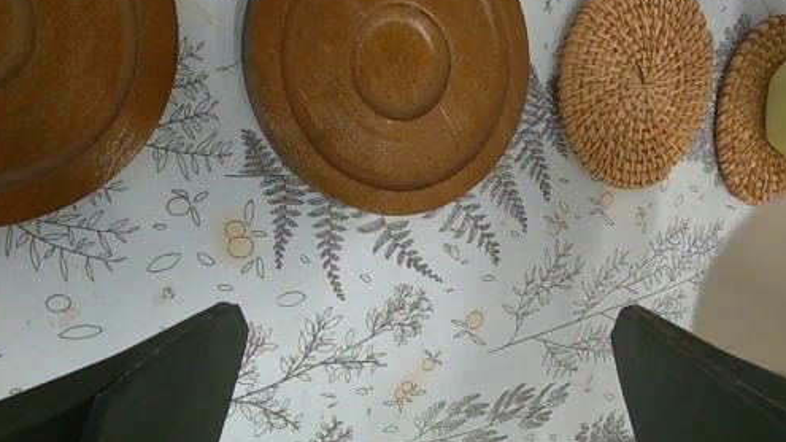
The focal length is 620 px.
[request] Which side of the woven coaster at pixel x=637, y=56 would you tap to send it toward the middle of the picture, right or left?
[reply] Right
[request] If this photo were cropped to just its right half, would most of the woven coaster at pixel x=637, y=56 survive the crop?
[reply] Yes
